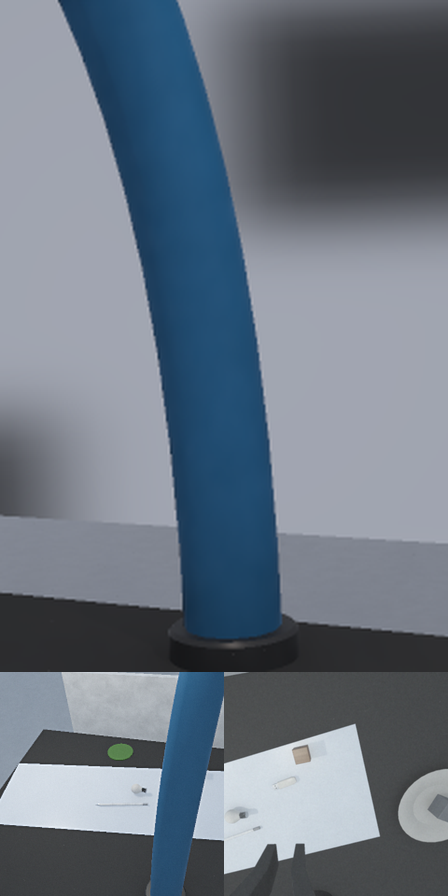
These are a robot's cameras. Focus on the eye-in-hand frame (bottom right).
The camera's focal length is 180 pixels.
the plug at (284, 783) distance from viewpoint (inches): 14
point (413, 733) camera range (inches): 14
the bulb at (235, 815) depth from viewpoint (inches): 14
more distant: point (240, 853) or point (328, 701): point (240, 853)
